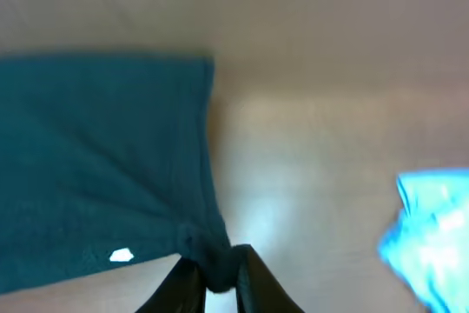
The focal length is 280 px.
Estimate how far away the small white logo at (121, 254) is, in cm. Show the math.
Real span ≈ 3.2 cm
Edges: (109, 257), (131, 253)
Span in pixels = √((131 − 109)² + (257 − 253)²) = 22 px
Depth = focal length × real span ÷ span in pixels = 280 × 3.2 ÷ 22 = 40.7 cm
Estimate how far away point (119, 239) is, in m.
0.401
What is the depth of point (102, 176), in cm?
40.2
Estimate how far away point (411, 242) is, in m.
0.365
